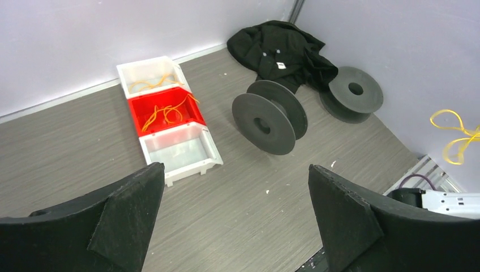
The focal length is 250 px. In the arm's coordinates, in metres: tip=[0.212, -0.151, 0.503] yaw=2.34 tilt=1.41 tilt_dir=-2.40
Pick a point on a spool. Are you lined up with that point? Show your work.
Spool: at (267, 109)
Spot straight below the gripper: (203, 250)
Gap right in the image ≈ 0.121 m
Gap up in the image ≈ 0.290 m
Image right, in the arm's axes = (cos(yaw), sin(yaw)) = (cos(2.34), sin(2.34)) = (-0.696, 0.718)
Image up, in the arm's axes = (-sin(yaw), cos(yaw)) = (-0.718, -0.696)
Move = gap right · image right + gap up · image up = 0.121 · (-0.696, 0.718) + 0.290 · (-0.718, -0.696) = (-0.292, -0.115) m
Target = tip + move = (0.212, -0.151) + (-0.292, -0.115) = (-0.080, -0.266) m
Distance to move = √((-0.292)² + (-0.115)²) = 0.314 m
Lined up (within 0.02 m)? 0.314 ≥ 0.02, so no
